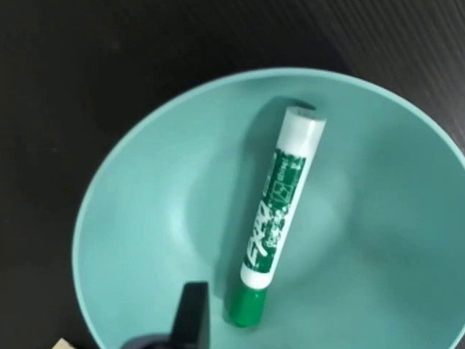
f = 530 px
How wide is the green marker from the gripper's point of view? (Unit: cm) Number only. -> 1.6
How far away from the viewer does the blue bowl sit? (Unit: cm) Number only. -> 25.5
